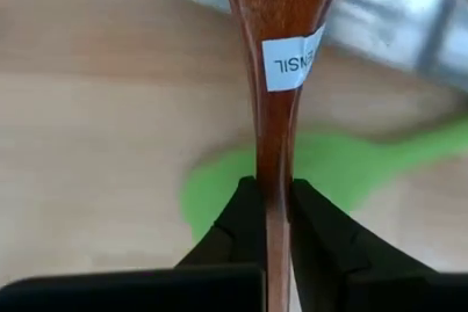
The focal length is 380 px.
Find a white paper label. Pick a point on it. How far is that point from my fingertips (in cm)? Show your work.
Where the fingertips would meet: pixel (276, 192), depth ≈ 11.0 cm
White paper label: pixel (288, 52), depth ≈ 8.5 cm
Ahead = object depth - fingertip depth = 8.5 - 11.0 = -2.5 cm
Right of the fingertips ≈ 0.1 cm
Down from the fingertips ≈ -3.6 cm
Total distance = sqrt(ahead^2 + right^2 + down^2) = sqrt((-2.5)^2 + 0.1^2 + (-3.6)^2) = 4.4 cm
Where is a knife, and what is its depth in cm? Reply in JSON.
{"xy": [404, 23], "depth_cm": 10.2}
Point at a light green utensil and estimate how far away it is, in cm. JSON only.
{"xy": [347, 165], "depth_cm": 12.0}
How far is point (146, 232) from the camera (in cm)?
13.5
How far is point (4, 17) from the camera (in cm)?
10.5
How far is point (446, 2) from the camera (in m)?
0.100
